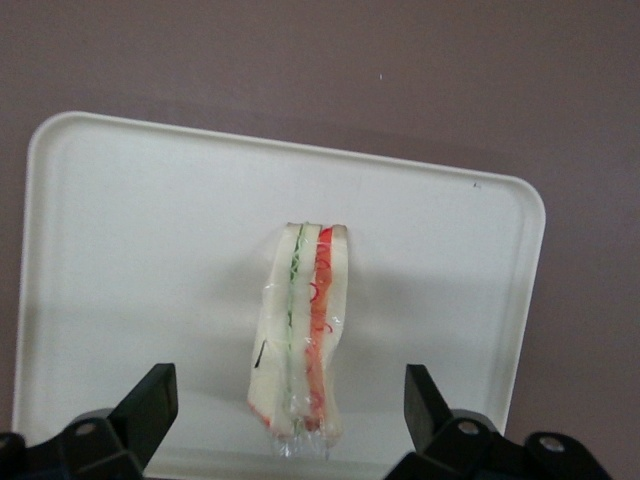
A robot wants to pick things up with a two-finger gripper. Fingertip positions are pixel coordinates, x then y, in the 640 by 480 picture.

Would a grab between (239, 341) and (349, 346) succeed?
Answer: Yes

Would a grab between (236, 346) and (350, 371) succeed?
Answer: Yes

